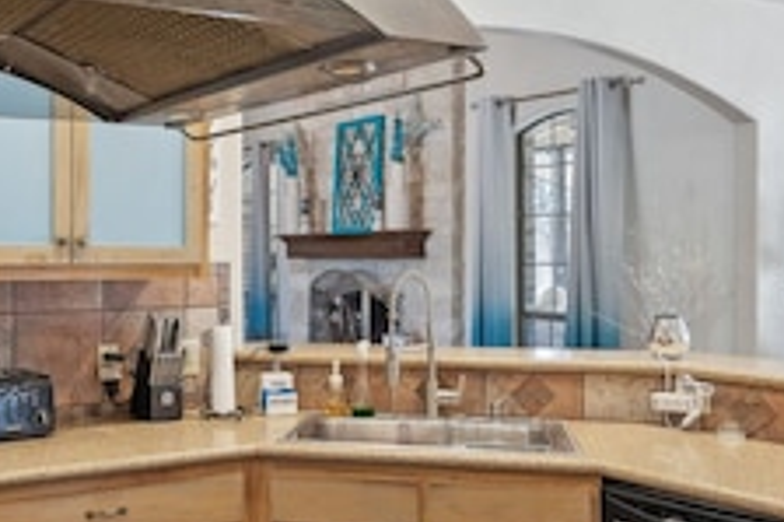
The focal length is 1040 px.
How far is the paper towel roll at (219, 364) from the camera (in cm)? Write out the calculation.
Endpoints: (219, 323), (221, 417)
Real span ≈ 29.2 cm
Span in pixels = √((221 − 219)² + (417 − 323)²) = 94 px
Distance from the camera = focal length × real span ÷ span in pixels = 1040 × 29.2 ÷ 94 = 323.1 cm
